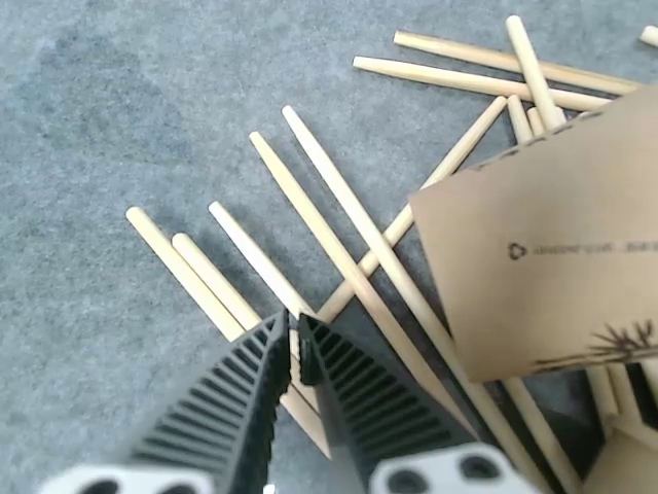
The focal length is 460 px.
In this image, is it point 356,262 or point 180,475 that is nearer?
point 180,475

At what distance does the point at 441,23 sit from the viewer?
0.162 m

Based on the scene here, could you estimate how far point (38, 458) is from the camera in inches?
5.45

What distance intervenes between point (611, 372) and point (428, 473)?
0.312 feet

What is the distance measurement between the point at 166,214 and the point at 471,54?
0.377 feet

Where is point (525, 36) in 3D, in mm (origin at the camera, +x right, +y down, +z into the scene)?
(67, -70, 155)

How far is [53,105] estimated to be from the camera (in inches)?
6.30

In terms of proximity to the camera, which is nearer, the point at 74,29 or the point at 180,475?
the point at 180,475

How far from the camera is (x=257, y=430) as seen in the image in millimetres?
89

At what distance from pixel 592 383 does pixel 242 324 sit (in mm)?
104

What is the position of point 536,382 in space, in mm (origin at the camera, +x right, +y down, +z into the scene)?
(63, 40, 139)

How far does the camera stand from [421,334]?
0.144m

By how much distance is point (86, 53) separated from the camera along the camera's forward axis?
0.164m

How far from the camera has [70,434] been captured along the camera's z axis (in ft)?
0.458

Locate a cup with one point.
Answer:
(555,248)

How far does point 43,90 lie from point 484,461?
0.175 meters

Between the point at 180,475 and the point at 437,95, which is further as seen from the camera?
the point at 437,95

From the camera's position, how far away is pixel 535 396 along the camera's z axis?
13.8 centimetres
